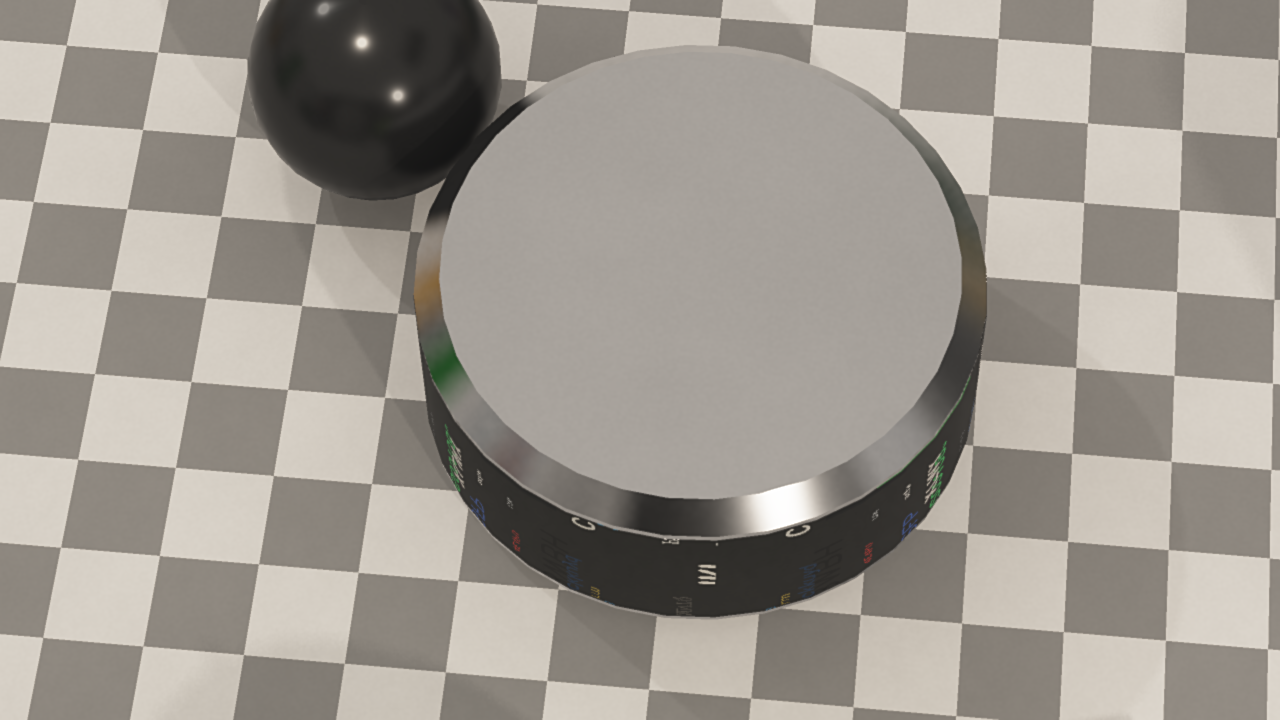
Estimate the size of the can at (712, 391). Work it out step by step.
True size ~ 8.8 cm
Edge pixels: (672, 47), (739, 616)
Apparent size = sqrt((739 - 672)**2 + (616 - 47)**2) = 573 px
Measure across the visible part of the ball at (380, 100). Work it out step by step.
True size ~ 3.8 cm
Edge pixels: (251, 100), (498, 100)
Apparent size = 498 - 251 = 247 px
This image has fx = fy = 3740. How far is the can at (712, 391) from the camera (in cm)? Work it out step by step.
Distance from the camera = focal length * true size / apparent size = 3740 * 8.8 / 573 = 57.4 cm
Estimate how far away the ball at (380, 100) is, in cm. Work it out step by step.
Distance from the camera = focal length * true size / apparent size = 3740 * 3.8 / 247 = 57.5 cm
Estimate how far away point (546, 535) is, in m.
0.55
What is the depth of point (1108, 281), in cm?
59.0
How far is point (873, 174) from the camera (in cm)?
55.9
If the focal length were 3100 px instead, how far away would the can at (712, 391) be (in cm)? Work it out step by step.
Distance from the camera = focal length * true size / apparent size = 3100 * 8.8 / 573 = 47.6 cm
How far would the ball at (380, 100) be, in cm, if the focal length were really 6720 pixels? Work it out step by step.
Distance from the camera = focal length * true size / apparent size = 6720 * 3.8 / 247 = 103.4 cm
